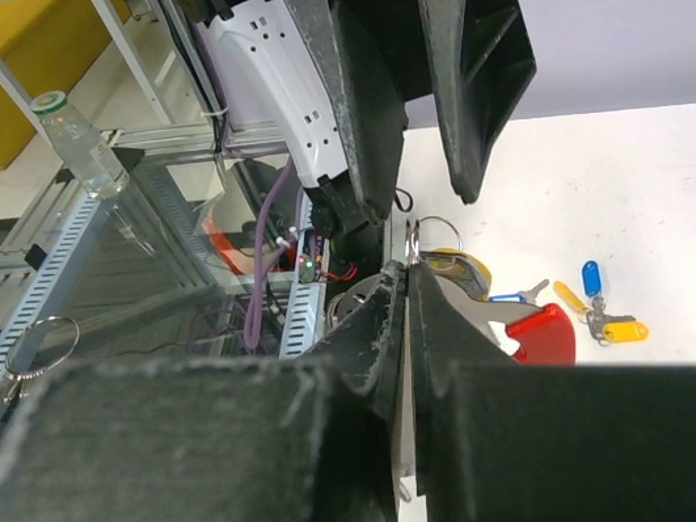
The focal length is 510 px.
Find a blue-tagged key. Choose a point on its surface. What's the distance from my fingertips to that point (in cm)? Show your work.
Where the fingertips would meet: at (408, 272), depth ≈ 14.9 cm
Blue-tagged key: at (590, 273), depth ≈ 59.2 cm
Ahead = object depth - fingertip depth = 59.2 - 14.9 = 44.3 cm
Right of the fingertips ≈ 20.7 cm
Down from the fingertips ≈ 5.4 cm
Distance = √(ahead² + right² + down²) = √(44.3² + 20.7² + 5.4²) = 49.2 cm
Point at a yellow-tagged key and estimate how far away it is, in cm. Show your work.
Pixel: (616, 332)
Opposite edges: (603, 333), (648, 330)
Apparent size = √((648 - 603)² + (333 - 330)²) = 45 px
Real size ≈ 4.8 cm
Distance = focal length × real size / apparent size = 510 × 4.8 / 45 = 54.4 cm
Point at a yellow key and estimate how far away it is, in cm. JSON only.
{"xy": [561, 290], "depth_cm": 59.1}
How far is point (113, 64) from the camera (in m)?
2.68
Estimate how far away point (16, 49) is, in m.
2.22
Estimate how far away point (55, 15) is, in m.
2.43
